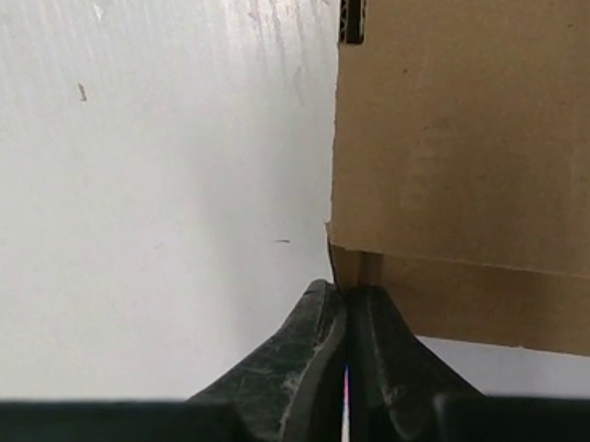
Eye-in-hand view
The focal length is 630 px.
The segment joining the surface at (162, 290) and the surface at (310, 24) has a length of 3 in.
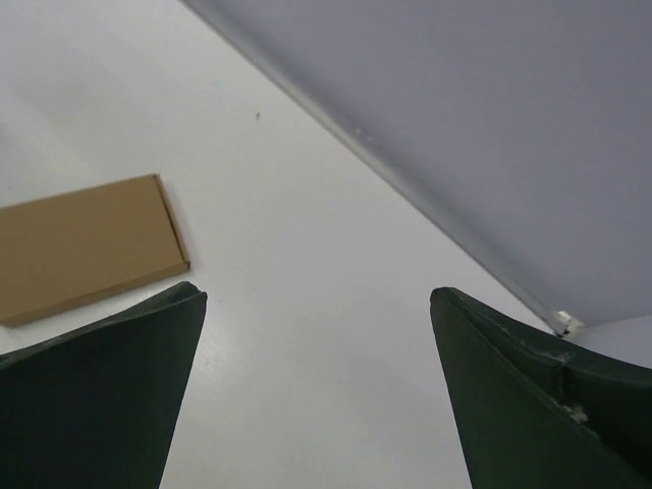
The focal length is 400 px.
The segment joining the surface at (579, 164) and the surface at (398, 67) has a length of 10 in.
